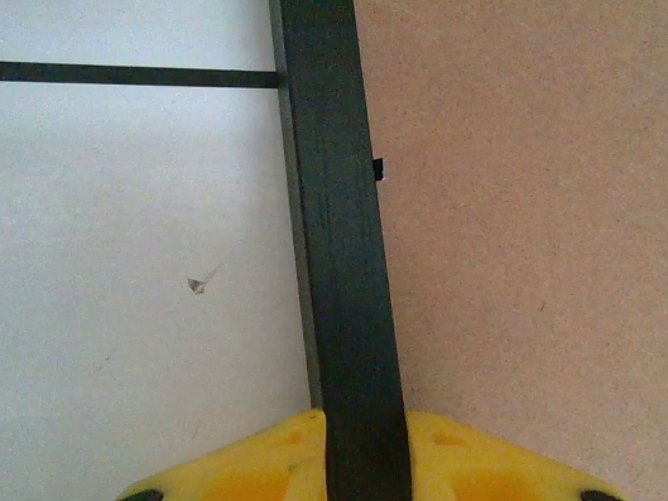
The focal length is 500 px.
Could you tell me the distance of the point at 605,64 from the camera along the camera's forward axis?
0.429ft

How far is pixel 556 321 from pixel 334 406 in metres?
0.06

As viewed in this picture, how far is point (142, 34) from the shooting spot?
0.11 meters

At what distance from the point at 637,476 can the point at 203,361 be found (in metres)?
0.10

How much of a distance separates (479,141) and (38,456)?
11.1cm

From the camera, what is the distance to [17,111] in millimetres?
98

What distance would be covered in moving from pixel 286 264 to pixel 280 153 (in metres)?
0.02

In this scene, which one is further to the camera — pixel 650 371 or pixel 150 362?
pixel 650 371

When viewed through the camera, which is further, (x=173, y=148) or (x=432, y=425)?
(x=173, y=148)

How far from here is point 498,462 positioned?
70 millimetres

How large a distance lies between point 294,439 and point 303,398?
21 millimetres

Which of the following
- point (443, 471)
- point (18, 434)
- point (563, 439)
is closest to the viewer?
point (443, 471)

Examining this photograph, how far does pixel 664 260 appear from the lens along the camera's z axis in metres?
0.13

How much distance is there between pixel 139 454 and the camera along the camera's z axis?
0.09 m

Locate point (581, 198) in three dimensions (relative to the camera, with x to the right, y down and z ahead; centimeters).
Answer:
(6.2, -1.3, 12.2)

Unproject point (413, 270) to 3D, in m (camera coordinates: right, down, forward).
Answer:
(0.018, 0.004, 0.109)

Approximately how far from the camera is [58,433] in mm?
92

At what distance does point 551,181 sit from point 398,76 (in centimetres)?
4.5

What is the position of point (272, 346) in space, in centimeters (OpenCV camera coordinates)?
(-1.2, 1.9, 10.2)

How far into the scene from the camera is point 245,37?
110mm

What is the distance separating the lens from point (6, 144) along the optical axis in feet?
0.32

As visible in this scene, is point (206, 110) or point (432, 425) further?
point (206, 110)

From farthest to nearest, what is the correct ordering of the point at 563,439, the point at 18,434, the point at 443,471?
the point at 563,439 → the point at 18,434 → the point at 443,471
